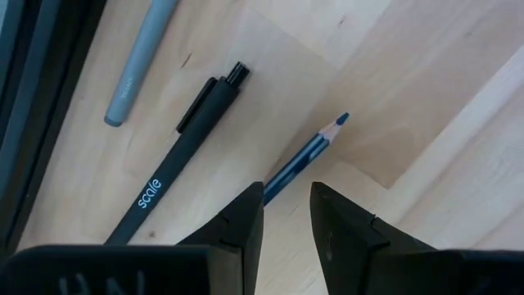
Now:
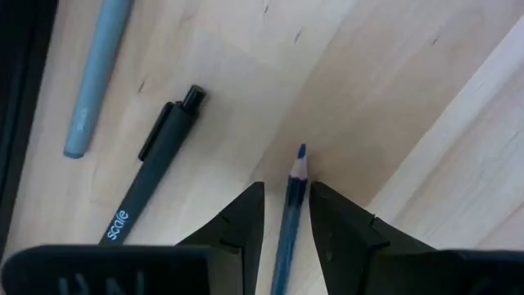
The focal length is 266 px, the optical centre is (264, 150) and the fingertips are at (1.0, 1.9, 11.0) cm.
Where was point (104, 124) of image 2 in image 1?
[146, 94]
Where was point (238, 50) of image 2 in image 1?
[284, 31]
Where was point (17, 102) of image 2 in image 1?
[67, 65]
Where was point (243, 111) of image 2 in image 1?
[283, 90]
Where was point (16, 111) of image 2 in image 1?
[65, 74]
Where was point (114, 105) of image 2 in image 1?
[158, 76]
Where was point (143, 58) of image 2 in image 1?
[192, 33]
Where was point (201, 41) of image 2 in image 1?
[250, 21]
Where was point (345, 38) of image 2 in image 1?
[386, 26]
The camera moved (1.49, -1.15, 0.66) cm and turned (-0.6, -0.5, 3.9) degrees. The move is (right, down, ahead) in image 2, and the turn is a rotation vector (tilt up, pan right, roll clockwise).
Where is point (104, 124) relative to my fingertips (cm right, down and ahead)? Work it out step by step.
In image 1: (146, 94)
Lens distortion: small
With the camera's turn undone = (146, 94) rotated by (0.6, 0.5, -3.9) degrees = (145, 99)
Parallax in x = 145 - 104 = 41 px
Pixels from centre = 145 - 264 = -119 px
Depth = (focal length * move right - pixels from centre * move ahead) / parallax = (266 * 1.49 - (-119) * 0.66) / 41 = (396.34 - (-78.54)) / 41 = 474.88 / 41 = 11.6 cm
Right of the camera = (x - centre x) * depth / focal length = (104 - 264) * 11.6 / 266 = -7.0 cm
Down from the camera = (y - centre y) * depth / focal length = (124 - 150) * 11.6 / 266 = -1.1 cm
Offset = (right, down, depth) - fingertips = (-7.0, -1.1, 11.6) - (1.0, 1.9, 11.0) = (-8.0, -3.0, 0.6) cm
Between the fingers? no
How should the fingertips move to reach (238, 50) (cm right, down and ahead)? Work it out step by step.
In image 1: (284, 31)
Lens distortion: small
With the camera's turn undone = (284, 31) rotated by (0.6, 0.5, -3.9) degrees = (278, 26)
Parallax in x = 278 - 238 = 40 px
Pixels from centre = 278 - 264 = 14 px
Depth = (focal length * move right - pixels from centre * move ahead) / parallax = (266 * 1.49 - 14 * 0.66) / 40 = (396.34 - 9.24) / 40 = 387.1 / 40 = 9.7 cm
Right of the camera = (x - centre x) * depth / focal length = (238 - 264) * 9.7 / 266 = -0.9 cm
Down from the camera = (y - centre y) * depth / focal length = (50 - 150) * 9.7 / 266 = -3.6 cm
Offset = (right, down, depth) - fingertips = (-0.9, -3.6, 9.7) - (1.0, 1.9, 11.0) = (-1.9, -5.5, -1.3) cm
Between the fingers? no
